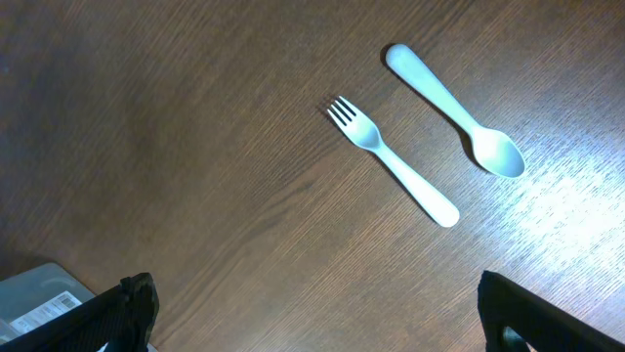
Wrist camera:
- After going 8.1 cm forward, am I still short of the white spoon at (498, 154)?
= Yes
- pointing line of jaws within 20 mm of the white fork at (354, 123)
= No
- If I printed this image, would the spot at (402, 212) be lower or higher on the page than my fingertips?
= Higher
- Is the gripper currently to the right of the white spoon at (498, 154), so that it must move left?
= No
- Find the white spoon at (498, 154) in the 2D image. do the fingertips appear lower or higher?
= Lower
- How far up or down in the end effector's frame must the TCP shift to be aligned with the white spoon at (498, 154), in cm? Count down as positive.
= 3.0
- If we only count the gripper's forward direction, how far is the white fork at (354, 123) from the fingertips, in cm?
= 21.3
